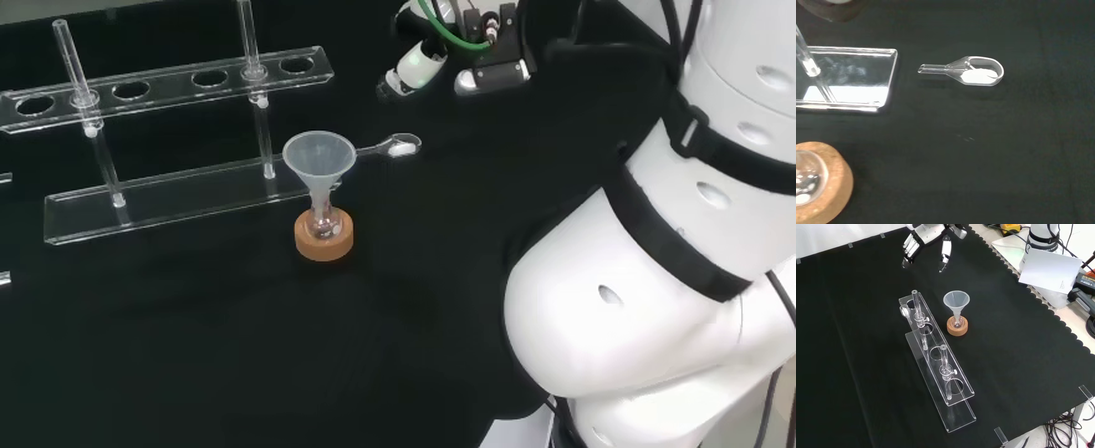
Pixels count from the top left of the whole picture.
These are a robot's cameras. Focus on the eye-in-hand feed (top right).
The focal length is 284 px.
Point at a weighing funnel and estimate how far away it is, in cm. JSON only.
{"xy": [956, 71], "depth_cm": 35.6}
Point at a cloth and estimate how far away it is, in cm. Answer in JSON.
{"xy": [1006, 154], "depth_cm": 30.4}
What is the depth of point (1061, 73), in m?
0.364
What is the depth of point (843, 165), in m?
0.273
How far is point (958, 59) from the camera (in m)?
0.384
